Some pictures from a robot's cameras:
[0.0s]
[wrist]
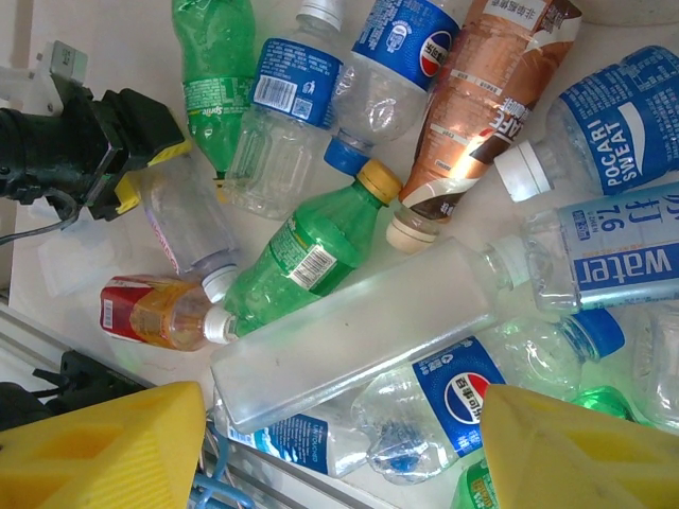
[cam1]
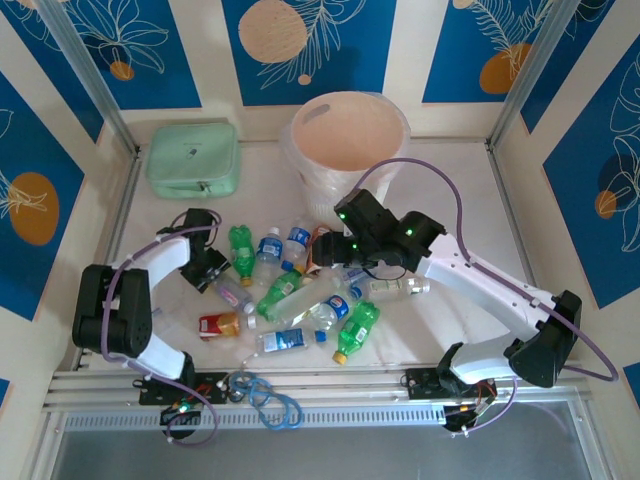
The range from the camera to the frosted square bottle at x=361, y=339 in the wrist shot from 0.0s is 241 mm.
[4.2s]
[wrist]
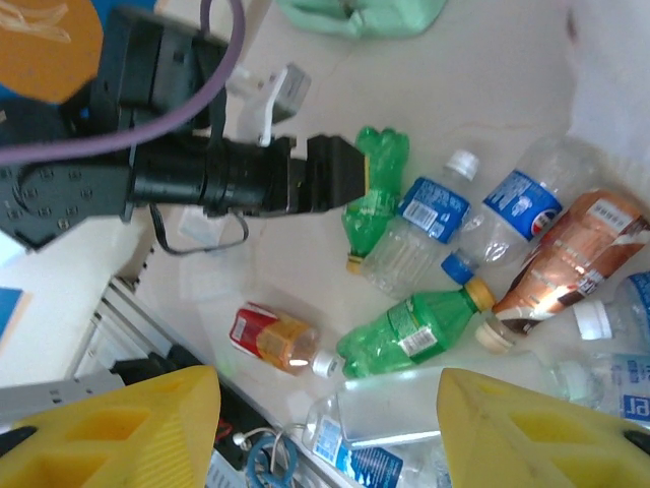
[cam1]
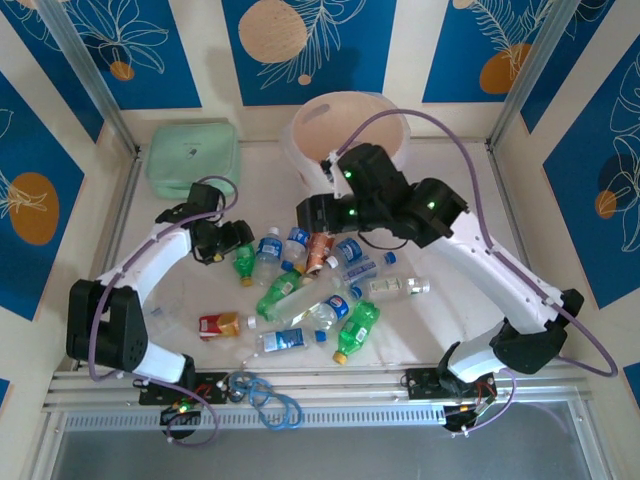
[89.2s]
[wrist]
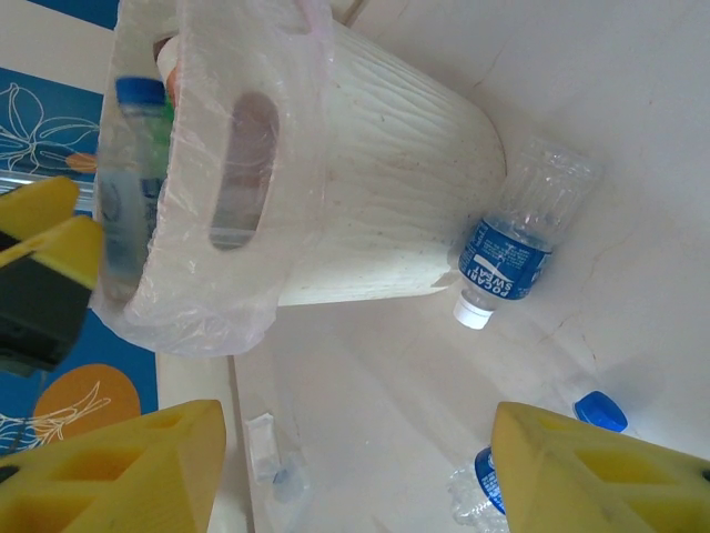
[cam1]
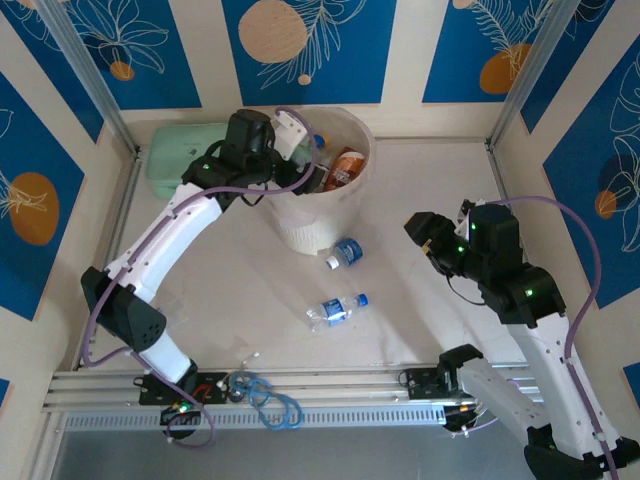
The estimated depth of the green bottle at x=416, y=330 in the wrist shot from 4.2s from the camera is 367 mm.
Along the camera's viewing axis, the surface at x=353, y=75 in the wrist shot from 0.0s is 263 mm out.
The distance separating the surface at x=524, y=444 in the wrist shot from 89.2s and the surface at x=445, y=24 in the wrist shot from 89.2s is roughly 494 mm.
